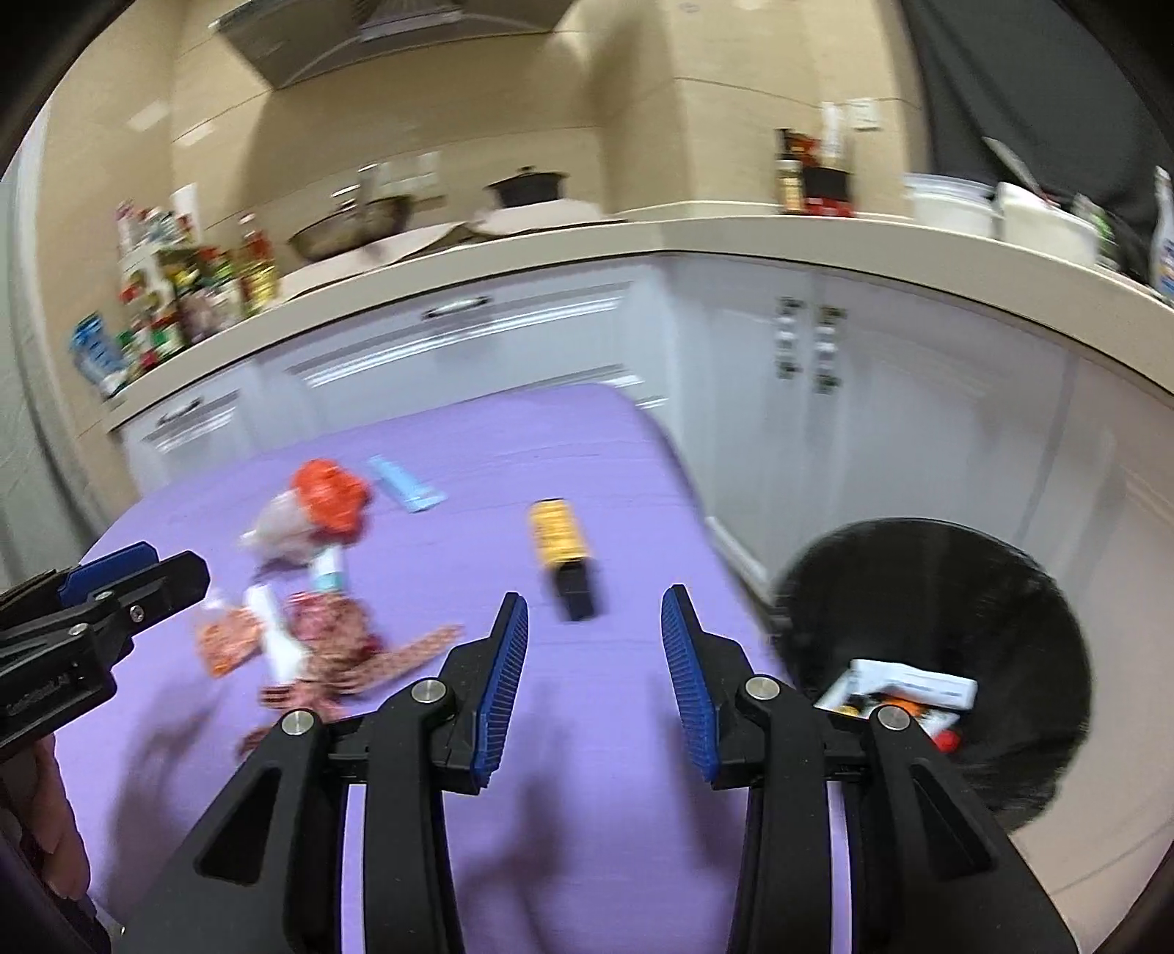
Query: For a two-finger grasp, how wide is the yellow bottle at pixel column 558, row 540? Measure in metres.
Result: About 0.023 m.
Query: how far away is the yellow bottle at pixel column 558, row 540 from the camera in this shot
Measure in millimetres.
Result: 217 mm, roughly.
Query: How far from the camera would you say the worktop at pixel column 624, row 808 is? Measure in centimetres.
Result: Its depth is about 12.4 cm.
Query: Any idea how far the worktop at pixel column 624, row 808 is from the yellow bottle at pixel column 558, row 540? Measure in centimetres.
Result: Roughly 12.7 cm.
